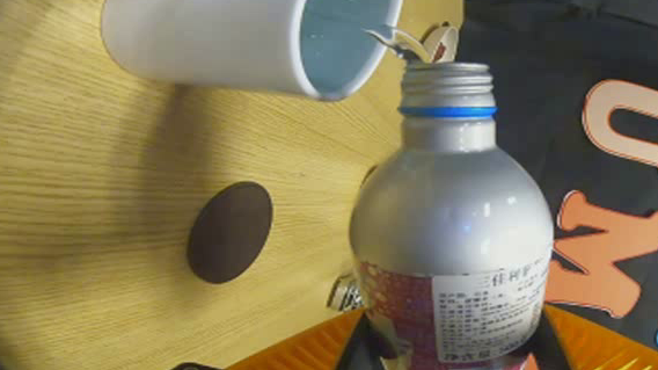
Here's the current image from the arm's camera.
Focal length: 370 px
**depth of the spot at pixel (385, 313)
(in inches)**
approximately 4.4 inches

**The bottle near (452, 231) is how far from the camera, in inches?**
approximately 3.6 inches

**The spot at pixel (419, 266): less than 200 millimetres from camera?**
yes

